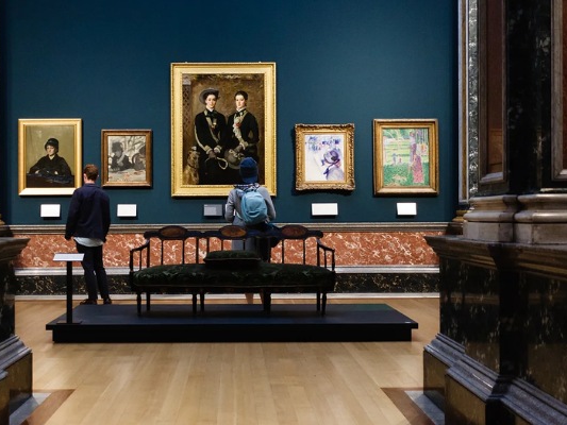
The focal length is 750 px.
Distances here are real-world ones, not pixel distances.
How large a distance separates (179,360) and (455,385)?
9.60ft

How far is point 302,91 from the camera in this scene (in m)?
11.3

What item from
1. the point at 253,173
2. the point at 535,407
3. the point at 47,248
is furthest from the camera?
the point at 47,248

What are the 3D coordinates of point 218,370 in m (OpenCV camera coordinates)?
(-0.53, 1.29, 6.06)

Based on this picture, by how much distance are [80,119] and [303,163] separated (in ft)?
11.2

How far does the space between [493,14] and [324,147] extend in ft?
23.1

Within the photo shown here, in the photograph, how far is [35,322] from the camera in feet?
28.5

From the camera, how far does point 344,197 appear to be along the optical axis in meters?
11.3

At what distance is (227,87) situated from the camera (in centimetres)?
1113

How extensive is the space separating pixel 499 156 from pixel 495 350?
1.02 meters

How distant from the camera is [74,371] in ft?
19.7

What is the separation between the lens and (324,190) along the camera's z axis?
36.9 feet

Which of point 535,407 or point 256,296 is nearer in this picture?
point 535,407

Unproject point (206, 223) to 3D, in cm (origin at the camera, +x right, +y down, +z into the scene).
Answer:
(-115, 17, 1111)

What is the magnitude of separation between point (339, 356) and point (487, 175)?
299cm

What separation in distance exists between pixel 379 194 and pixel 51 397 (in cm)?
712

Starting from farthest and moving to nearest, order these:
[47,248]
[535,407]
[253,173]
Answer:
1. [47,248]
2. [253,173]
3. [535,407]

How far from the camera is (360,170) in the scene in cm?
1133

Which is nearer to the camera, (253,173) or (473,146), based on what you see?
(253,173)

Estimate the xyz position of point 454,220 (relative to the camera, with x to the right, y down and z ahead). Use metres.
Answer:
(2.54, 0.12, 11.30)

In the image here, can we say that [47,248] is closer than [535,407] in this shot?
No

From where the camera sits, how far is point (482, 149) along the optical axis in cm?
438

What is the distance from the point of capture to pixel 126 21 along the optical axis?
11102 millimetres
